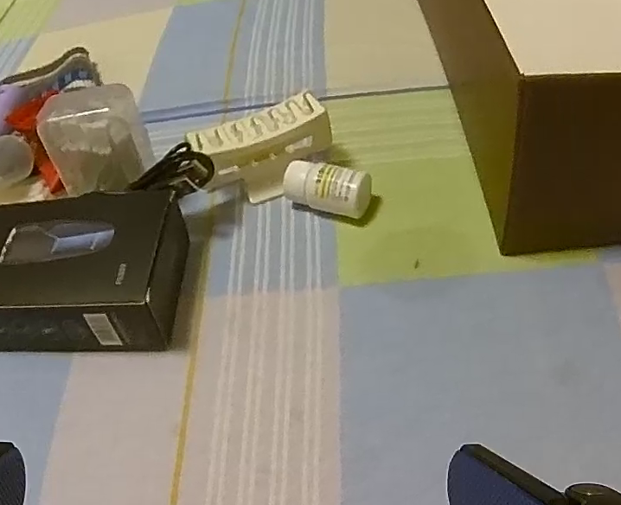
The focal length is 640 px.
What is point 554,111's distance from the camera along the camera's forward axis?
0.885ft

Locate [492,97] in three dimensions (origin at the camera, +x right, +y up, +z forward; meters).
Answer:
(0.095, 0.081, 0.322)

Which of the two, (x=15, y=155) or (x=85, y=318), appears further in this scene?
(x=15, y=155)

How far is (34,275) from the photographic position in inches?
12.55

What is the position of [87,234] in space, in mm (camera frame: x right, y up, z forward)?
(-118, 10, 333)

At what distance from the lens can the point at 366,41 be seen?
1.649 feet

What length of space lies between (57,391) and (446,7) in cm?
34.1

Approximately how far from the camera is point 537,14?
0.502m

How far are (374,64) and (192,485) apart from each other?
33.6cm

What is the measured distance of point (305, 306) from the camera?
340 millimetres

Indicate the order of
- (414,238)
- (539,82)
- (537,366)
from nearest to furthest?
(539,82)
(537,366)
(414,238)

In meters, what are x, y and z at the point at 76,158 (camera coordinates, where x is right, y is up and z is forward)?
(-0.138, 0.058, 0.367)

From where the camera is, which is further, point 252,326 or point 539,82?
point 252,326

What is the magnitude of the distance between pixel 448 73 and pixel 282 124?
143mm

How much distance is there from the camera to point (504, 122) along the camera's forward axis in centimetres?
30.0

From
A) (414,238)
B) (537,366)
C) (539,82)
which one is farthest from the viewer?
(414,238)

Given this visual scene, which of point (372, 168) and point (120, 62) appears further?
point (120, 62)

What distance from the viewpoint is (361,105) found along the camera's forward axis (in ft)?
1.473

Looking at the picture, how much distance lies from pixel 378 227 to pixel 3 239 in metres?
0.215

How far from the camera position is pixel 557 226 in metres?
0.328

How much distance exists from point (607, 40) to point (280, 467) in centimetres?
42.0

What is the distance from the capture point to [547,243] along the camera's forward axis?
33.7 cm

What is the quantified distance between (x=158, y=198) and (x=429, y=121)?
0.193 meters
